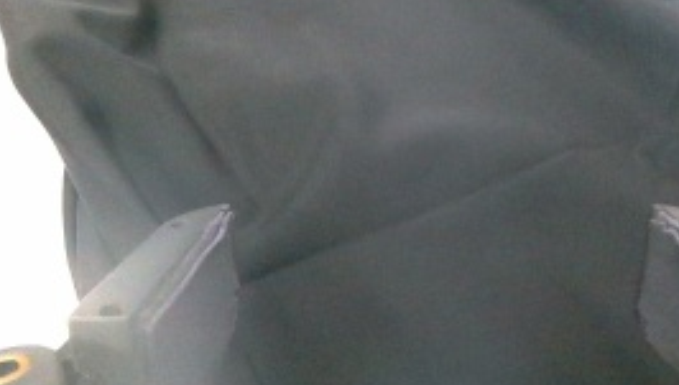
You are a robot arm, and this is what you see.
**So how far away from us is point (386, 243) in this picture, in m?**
Looks like 0.162 m.

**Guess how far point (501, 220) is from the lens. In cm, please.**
Somewhere near 16.3 cm.

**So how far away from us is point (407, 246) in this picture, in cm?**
The camera is 16.2 cm from point (407, 246).

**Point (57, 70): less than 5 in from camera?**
no

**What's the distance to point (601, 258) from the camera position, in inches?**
Approximately 6.1 in.

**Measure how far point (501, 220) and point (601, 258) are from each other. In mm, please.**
Close to 31 mm.

